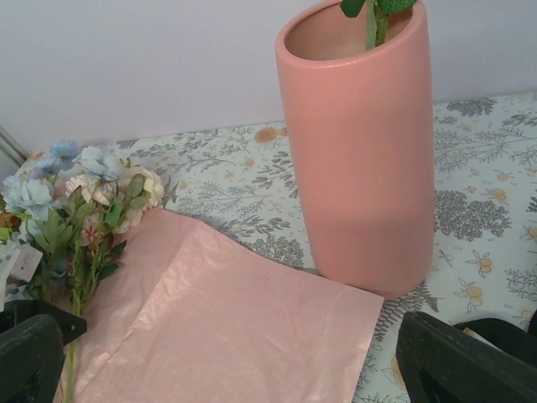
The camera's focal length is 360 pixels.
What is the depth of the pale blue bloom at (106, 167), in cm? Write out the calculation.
Physical size ≈ 6.1 cm
Opposite edges: (81, 154), (121, 175)
Size in the image = √((121 - 81)² + (175 - 154)²) = 45 px
Depth = focal length × physical size / size in the image = 360 × 6.1 / 45 = 48.8 cm
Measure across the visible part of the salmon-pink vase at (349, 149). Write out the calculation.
Physical size ≈ 9.7 cm
Opposite edges: (292, 153), (433, 145)
Size in the image = √((433 - 292)² + (153 - 145)²) = 141 px
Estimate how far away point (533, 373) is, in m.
0.06
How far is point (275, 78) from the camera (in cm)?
56.6
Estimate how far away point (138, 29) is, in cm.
55.6
